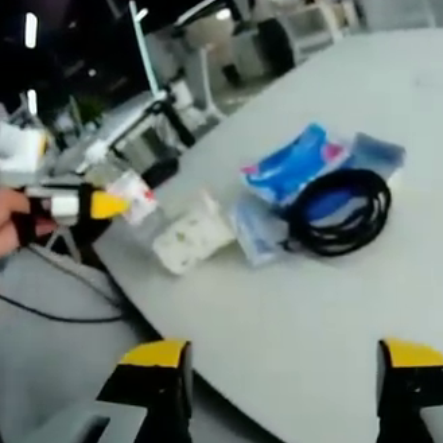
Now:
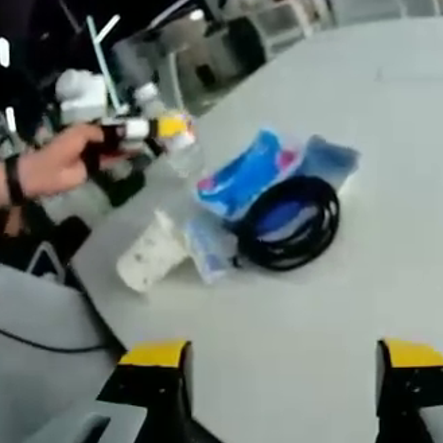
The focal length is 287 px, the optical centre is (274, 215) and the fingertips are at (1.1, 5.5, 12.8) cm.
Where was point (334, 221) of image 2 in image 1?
[383, 212]
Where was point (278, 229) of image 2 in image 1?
[328, 216]
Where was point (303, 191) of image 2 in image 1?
[353, 182]
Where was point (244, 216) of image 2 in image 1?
[293, 203]
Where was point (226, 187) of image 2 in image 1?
[275, 174]
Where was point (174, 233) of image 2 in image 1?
[221, 215]
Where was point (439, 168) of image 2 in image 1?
out of view
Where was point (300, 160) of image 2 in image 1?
[347, 154]
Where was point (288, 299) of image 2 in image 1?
[337, 286]
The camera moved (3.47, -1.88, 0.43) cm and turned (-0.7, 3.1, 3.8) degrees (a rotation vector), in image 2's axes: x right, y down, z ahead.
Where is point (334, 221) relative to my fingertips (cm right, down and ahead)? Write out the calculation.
Match in image 1: (383, 212)
Lens distortion: too large to triangulate
Depth ≈ 25.7 cm
Right of the camera = (x − centre x) × depth ÷ focal length = (334 − 274) × 25.7 ÷ 287 = 5.4 cm
Down from the camera = (y − centre y) × depth ÷ focal length = (221 − 215) × 25.7 ÷ 287 = 0.5 cm
From the fingertips = (right, down, depth) − fingertips = (5.4, 0.5, 25.7) − (1.1, 5.5, 12.8) = (4.3, -5.0, 12.9) cm
Between the fingers? no
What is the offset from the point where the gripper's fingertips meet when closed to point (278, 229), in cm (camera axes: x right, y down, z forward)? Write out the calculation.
Match in image 1: (328, 216)
Lens distortion: small
With the camera's turn undone = (328, 216) rotated by (0.7, -3.1, -3.8) degrees = (312, 209)
Parallax in x = 312 − 278 = 34 px
Pixels from centre = 312 − 274 = 38 px
Depth = (focal length × move right − pixels from centre × move ahead) ÷ parallax = (287 × 3.47 − 38 × 0.43) ÷ 34 = (995.89 − 16.34) ÷ 34 = 979.55 ÷ 34 = 28.8 cm
Right of the camera = (x − centre x) × depth ÷ focal length = (278 − 274) × 28.8 ÷ 287 = 0.4 cm
Down from the camera = (y − centre y) × depth ÷ focal length = (229 − 215) × 28.8 ÷ 287 = 1.4 cm
From the fingertips = (right, down, depth) − fingertips = (0.4, 1.4, 28.8) − (1.1, 5.5, 12.8) = (-0.7, -4.1, 16.0) cm
Between the fingers? no
